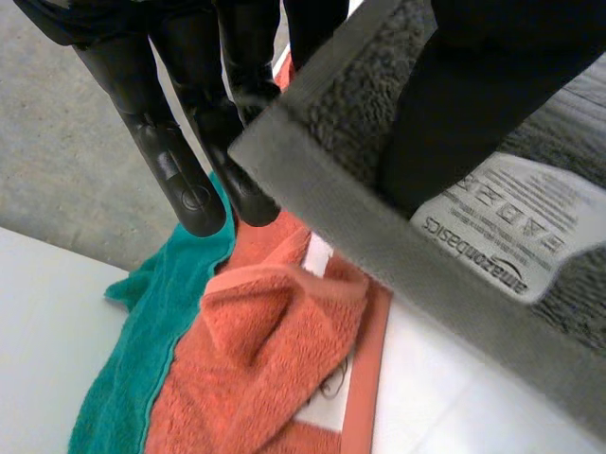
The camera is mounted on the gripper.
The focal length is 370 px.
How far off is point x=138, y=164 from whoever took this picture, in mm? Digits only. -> 579
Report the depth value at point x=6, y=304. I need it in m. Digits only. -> 0.432
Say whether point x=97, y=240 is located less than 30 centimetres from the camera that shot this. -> No.
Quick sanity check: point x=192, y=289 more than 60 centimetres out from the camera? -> No.
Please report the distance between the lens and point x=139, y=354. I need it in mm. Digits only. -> 363
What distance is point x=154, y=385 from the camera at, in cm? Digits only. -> 28.9
